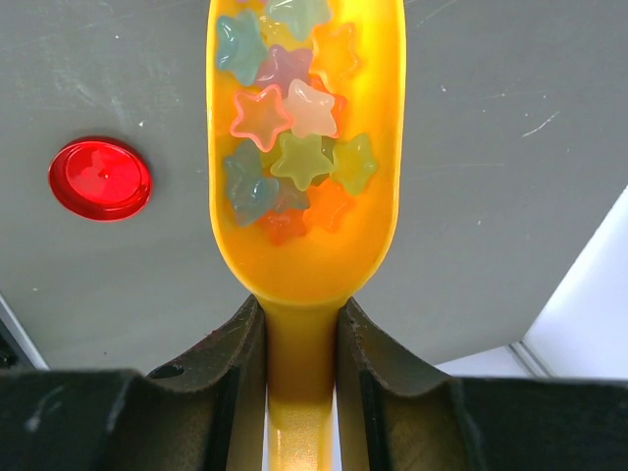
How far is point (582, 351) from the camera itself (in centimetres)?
62.2

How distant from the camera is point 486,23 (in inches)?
11.66

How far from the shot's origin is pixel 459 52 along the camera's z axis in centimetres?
30.5

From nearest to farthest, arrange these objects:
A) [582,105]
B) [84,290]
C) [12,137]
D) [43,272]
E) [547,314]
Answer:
[12,137], [43,272], [84,290], [582,105], [547,314]

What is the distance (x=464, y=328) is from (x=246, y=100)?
59.2 centimetres

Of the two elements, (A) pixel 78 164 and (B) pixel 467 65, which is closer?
(A) pixel 78 164

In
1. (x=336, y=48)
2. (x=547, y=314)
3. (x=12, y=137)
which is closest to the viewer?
(x=336, y=48)

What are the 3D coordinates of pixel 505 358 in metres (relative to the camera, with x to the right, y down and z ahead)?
(0.363, 0.227, 0.722)

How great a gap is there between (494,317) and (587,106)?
34.5 centimetres

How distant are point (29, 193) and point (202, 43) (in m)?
0.162

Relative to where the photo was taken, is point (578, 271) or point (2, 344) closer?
point (2, 344)

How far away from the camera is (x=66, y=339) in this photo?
36.4 centimetres

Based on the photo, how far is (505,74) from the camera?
33.2 cm

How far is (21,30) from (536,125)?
0.420 m

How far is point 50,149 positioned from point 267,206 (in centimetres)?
22.7

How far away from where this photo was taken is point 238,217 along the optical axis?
0.111 metres

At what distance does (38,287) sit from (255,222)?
0.302 meters

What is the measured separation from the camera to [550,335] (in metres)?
0.673

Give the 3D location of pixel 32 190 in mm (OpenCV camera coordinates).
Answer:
(-199, -34, 269)

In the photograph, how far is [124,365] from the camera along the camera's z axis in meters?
0.412

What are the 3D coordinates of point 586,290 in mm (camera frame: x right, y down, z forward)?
(428, 82, 597)

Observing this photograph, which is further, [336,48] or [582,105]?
[582,105]

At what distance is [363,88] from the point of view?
0.337 ft
